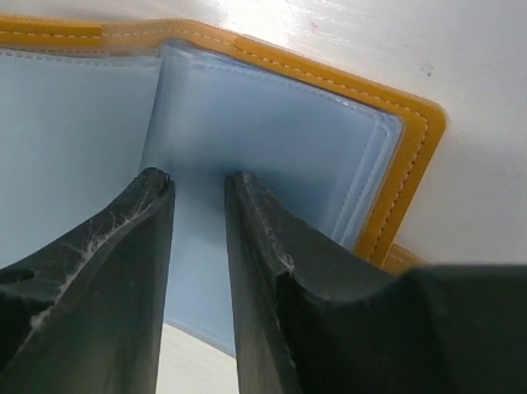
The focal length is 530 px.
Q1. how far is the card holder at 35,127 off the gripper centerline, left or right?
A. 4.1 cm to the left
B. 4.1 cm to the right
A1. A

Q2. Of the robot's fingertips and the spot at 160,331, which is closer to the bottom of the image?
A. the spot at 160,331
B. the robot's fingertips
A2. A

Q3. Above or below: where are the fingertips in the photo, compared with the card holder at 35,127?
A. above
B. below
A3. B

